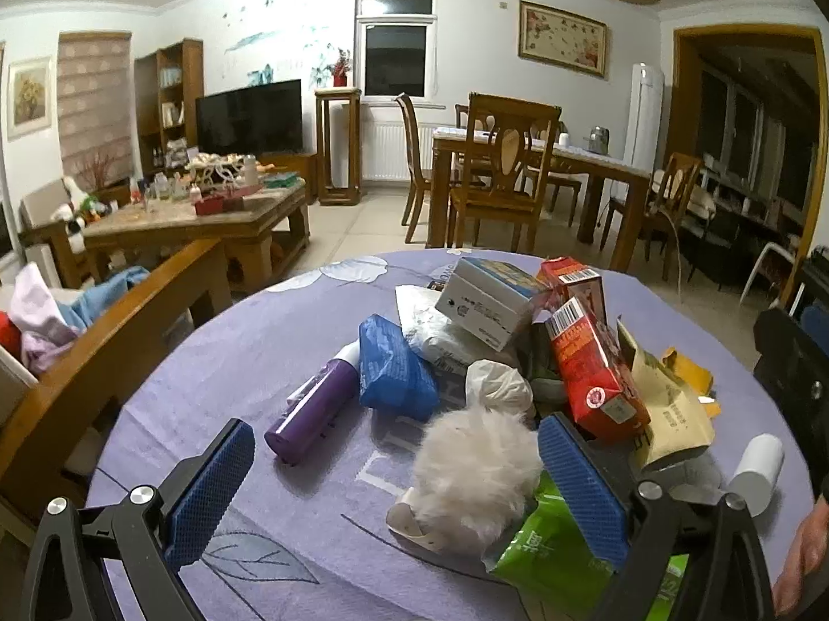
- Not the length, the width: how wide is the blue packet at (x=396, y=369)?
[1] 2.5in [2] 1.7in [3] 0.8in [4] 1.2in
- 2
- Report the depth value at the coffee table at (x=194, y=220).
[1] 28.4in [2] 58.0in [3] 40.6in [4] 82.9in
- 2
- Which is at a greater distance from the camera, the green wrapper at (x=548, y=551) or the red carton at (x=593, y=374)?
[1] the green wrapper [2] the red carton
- 2
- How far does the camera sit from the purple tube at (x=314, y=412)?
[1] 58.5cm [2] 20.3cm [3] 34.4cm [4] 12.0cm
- 2
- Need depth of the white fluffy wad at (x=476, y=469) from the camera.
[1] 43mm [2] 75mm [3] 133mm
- 3
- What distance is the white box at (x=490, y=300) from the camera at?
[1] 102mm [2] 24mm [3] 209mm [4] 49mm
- 3
